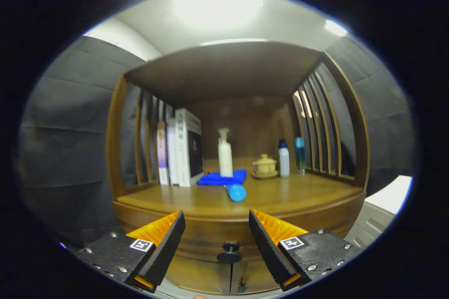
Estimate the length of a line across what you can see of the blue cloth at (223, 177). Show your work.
Real size ≈ 13.8 cm
Opposite edges: (201, 179), (246, 176)
Apparent size = √((246 − 201)² + (179 − 176)²) = 45 px
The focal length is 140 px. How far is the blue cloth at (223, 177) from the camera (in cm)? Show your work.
Depth = focal length × real size ÷ apparent size = 140 × 13.8 ÷ 45 = 42.9 cm
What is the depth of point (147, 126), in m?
0.38
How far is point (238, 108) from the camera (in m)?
0.52
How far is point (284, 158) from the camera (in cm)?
38.2
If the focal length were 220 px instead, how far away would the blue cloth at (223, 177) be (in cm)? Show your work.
Depth = focal length × real size ÷ apparent size = 220 × 13.8 ÷ 45 = 67.5 cm
